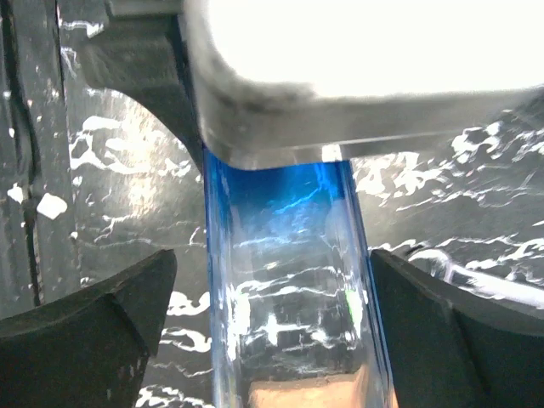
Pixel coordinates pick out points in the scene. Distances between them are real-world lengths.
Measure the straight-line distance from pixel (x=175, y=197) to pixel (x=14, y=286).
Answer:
About 0.158 m
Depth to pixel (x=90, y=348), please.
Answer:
About 0.084 m
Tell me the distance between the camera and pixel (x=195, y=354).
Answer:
About 0.341 m
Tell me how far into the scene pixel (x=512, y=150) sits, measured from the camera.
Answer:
About 0.318 m
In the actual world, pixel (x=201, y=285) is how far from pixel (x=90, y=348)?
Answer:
About 0.242 m
